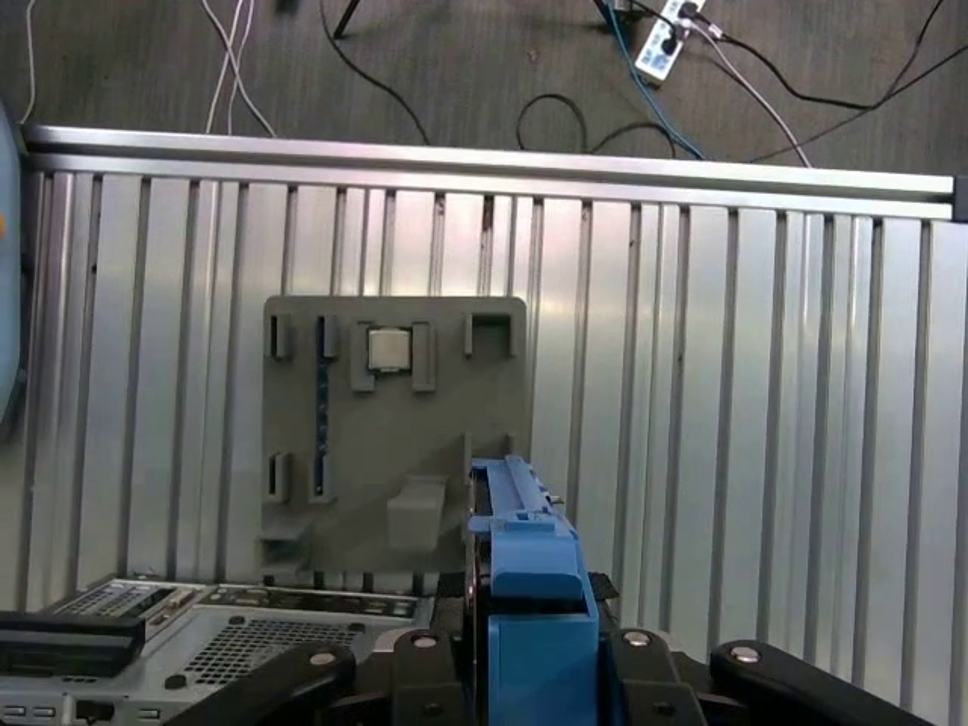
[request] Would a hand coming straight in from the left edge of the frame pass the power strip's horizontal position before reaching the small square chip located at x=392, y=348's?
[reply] no
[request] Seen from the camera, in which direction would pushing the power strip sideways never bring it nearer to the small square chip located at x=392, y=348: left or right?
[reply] right
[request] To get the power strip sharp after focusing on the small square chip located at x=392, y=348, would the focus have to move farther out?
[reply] yes
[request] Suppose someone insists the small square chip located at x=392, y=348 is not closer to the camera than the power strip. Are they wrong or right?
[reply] wrong
